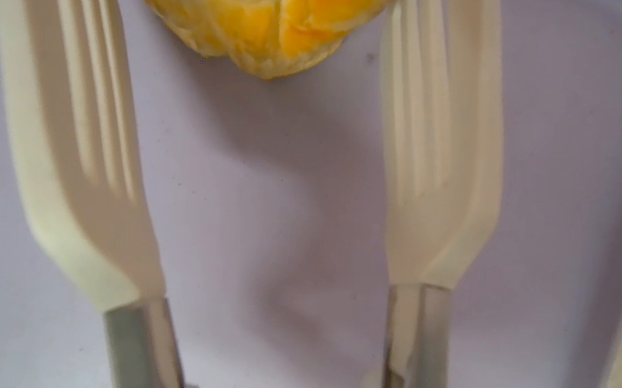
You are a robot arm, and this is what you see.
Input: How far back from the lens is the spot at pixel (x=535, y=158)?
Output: 5.2 inches
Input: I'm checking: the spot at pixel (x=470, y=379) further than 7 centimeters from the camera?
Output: yep
